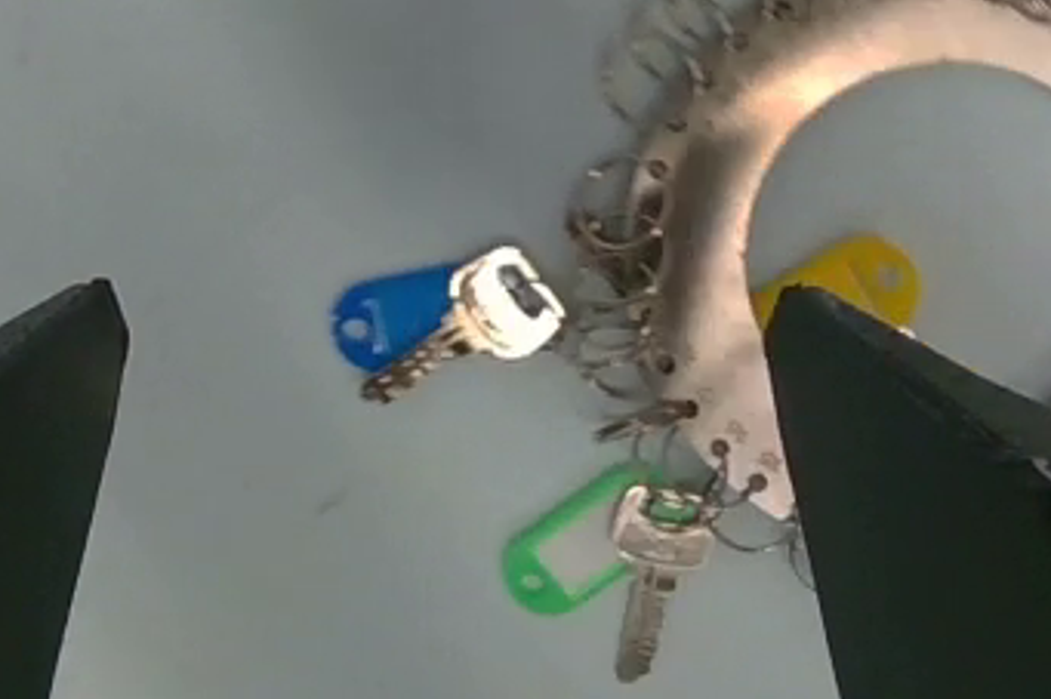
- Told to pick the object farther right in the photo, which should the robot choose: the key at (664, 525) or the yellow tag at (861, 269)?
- The yellow tag.
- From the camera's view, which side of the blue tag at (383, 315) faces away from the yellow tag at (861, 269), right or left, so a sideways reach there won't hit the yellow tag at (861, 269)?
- Left.
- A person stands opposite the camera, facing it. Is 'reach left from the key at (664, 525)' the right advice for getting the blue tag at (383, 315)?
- No.
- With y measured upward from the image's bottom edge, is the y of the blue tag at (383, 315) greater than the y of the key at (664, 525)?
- Yes.
